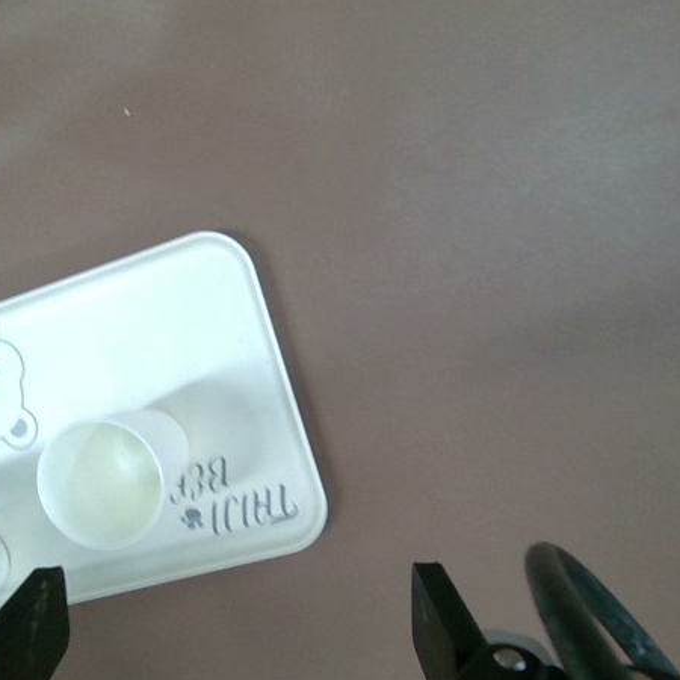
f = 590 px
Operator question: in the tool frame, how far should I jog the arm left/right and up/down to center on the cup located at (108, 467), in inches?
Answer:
The sideways and vertical offset from the gripper's axis to the cup located at (108, 467) is 3.9 inches left and 1.5 inches down.
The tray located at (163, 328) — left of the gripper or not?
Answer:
yep
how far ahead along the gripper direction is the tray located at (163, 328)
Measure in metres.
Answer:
0.245 metres more.
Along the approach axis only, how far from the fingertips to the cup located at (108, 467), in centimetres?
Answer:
Around 22.1 centimetres to go.
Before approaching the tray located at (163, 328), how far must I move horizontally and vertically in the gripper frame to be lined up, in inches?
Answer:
Move the gripper 2.5 inches left and 2.1 inches up.
